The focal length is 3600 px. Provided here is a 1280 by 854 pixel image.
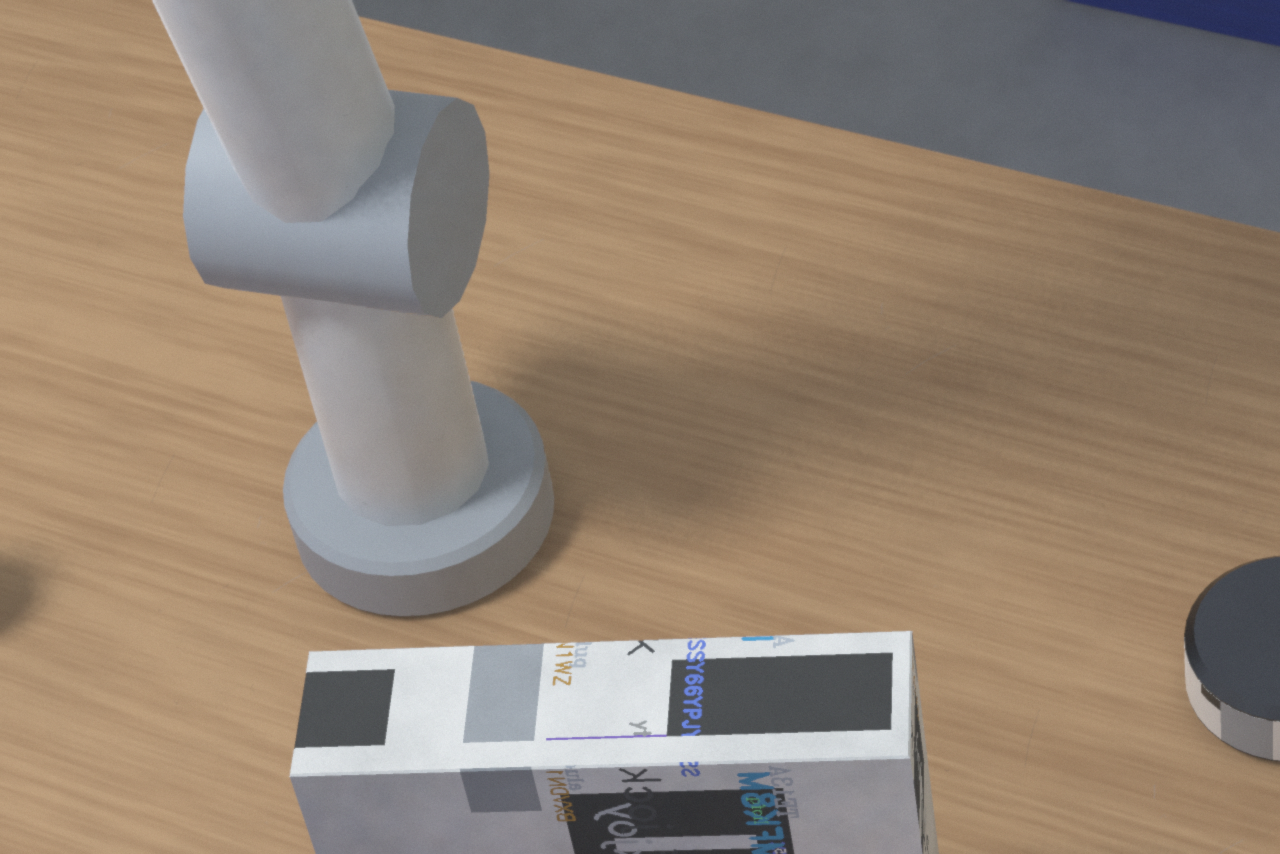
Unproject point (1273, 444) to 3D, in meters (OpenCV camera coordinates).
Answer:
(0.273, 0.008, 1.547)

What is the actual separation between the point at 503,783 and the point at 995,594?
1.007ft

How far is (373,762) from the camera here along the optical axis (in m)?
1.288

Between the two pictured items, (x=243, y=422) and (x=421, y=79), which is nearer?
(x=243, y=422)

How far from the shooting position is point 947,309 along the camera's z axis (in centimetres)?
162.7

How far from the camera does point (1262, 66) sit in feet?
9.805

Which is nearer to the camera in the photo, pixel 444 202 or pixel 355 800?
pixel 355 800

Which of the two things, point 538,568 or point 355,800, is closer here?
point 355,800

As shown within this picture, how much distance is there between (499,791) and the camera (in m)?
1.288

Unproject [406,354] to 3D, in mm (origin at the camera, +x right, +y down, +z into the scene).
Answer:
(-95, -29, 1463)

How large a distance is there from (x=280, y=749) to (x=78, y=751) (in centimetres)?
8.8

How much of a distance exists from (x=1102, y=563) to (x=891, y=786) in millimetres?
275

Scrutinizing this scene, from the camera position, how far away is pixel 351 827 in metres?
1.310

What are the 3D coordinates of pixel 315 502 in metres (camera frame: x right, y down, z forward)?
(-0.140, 0.033, 1.550)

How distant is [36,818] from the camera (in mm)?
1499

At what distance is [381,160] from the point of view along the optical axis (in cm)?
138.7

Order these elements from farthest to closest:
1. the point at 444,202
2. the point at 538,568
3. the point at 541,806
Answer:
the point at 538,568 > the point at 444,202 > the point at 541,806

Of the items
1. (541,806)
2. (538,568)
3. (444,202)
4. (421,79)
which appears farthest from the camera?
(421,79)

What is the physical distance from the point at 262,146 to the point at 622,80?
43.1cm

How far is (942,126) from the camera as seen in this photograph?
2991 mm

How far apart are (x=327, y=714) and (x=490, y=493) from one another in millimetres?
252

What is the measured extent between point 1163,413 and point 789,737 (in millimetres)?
364

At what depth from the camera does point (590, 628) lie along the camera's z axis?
5.014ft
